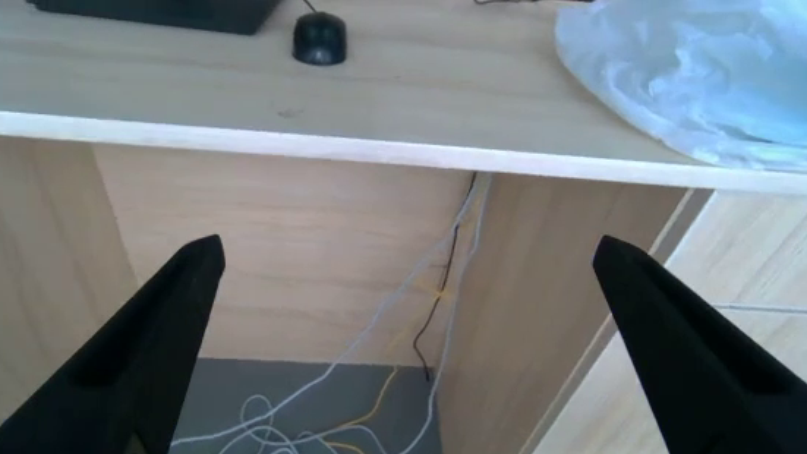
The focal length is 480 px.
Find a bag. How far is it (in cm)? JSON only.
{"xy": [718, 69], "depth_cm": 33.8}
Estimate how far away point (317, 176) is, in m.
0.880
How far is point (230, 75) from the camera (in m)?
0.370
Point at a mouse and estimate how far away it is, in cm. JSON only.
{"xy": [317, 32], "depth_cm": 40.4}
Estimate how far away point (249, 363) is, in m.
1.243
